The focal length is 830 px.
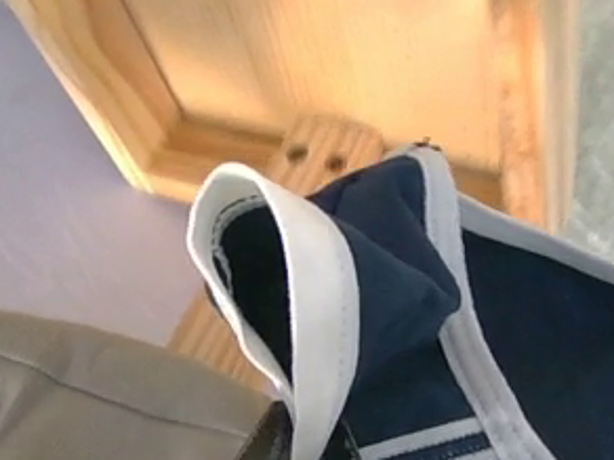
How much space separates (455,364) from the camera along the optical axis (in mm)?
163

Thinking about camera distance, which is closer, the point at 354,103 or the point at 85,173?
the point at 354,103

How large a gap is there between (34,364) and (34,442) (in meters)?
0.029

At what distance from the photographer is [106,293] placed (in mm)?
458

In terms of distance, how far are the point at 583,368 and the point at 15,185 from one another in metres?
0.365

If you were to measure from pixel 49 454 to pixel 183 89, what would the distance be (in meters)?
0.243

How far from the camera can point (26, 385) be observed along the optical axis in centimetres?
28.5

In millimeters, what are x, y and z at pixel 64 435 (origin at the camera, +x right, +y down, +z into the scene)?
(-81, 69, 271)

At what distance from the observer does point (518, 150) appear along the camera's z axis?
1.002 feet

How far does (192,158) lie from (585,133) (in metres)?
0.209

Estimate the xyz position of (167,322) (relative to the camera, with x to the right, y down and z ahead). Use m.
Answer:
(-0.077, 0.052, 0.454)

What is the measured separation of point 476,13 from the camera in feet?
1.073

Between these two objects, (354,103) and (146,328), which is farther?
(146,328)

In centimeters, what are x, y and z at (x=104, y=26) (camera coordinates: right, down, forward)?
(-9.7, -9.6, 41.1)

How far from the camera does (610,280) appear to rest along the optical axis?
0.202m

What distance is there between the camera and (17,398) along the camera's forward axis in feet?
0.930

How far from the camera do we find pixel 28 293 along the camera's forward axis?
0.454m

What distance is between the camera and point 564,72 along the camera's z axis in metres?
0.303

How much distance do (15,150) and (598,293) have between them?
14.48 inches

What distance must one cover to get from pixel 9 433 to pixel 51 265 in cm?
19.3
